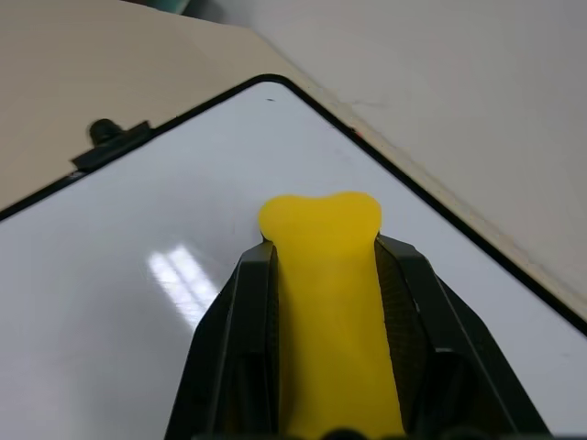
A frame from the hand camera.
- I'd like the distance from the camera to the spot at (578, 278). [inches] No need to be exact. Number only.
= 5
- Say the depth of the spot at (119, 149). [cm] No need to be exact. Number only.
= 14
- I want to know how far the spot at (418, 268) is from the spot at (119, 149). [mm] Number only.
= 115
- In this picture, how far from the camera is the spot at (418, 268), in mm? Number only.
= 76
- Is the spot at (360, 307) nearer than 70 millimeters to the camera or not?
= No.
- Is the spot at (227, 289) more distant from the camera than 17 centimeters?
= No.
